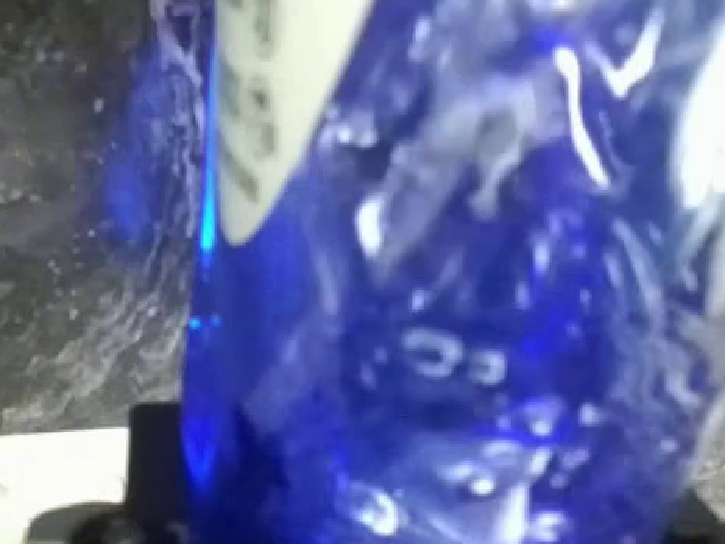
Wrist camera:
**What's the distance to pixel (x=172, y=482) from the camera position, in centimeters? No need to be exact. Tell me briefly.**
The distance from the camera to pixel (x=172, y=482) is 13 cm.

**Need to know if pixel (x=622, y=466) is further from the camera than pixel (x=147, y=257). True or false?**
false

**How far does the camera sit from pixel (x=641, y=491), in centimeters? No need to be exact. Tell me briefly.**
The camera's distance to pixel (x=641, y=491) comes out to 14 cm.

**Is distance camera to pixel (x=134, y=437) smaller than 6.1 cm? True or false?**
false

**In this picture, how far from the camera is pixel (x=33, y=8), in centimeters? No need to be exact. Use a full sentence.**
Relative to the camera, pixel (x=33, y=8) sits at a depth of 19 cm.

**what depth is pixel (x=183, y=95) at
In centimeters, please. No need to be exact. Tell me briefly.**
Pixel (x=183, y=95) appears at a camera distance of 21 cm.

**Could you work out the distance between pixel (x=134, y=437) and pixel (x=33, y=8), in centimeters? No need to be exact. Use a full sentence.**
The actual distance between pixel (x=134, y=437) and pixel (x=33, y=8) is close to 8 cm.

